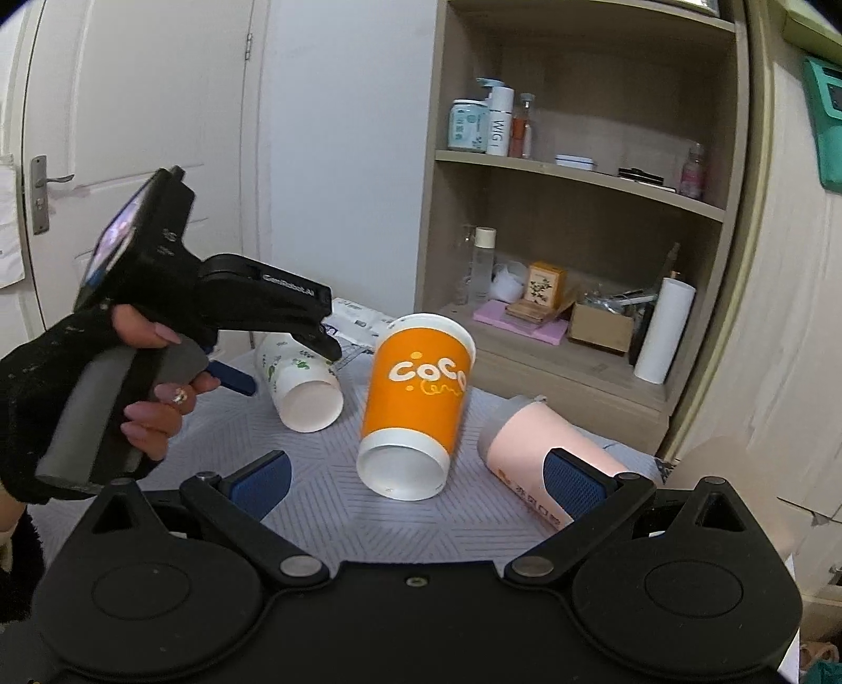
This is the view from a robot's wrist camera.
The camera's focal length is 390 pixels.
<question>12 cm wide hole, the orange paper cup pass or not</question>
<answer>yes</answer>
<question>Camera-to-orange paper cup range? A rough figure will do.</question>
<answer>29 cm</answer>
